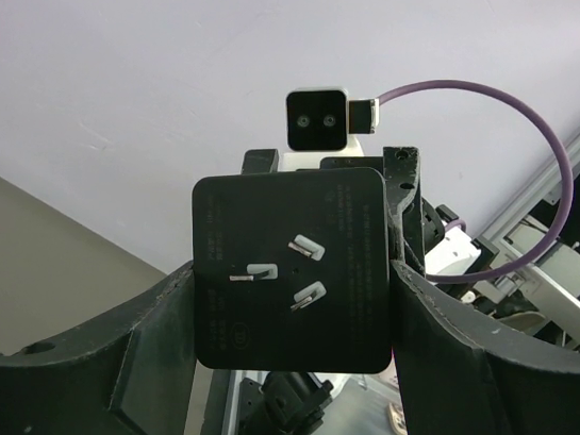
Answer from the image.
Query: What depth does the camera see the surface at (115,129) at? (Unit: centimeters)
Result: 73.2 centimeters.
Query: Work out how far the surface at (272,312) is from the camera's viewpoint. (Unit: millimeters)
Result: 124 millimeters.
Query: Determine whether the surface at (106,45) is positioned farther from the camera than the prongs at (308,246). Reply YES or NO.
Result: YES.
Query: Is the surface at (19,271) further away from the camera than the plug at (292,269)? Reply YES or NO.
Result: YES.
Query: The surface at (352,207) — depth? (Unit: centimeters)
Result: 12.1 centimeters.
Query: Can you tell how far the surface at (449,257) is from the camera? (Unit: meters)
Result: 0.455 meters.
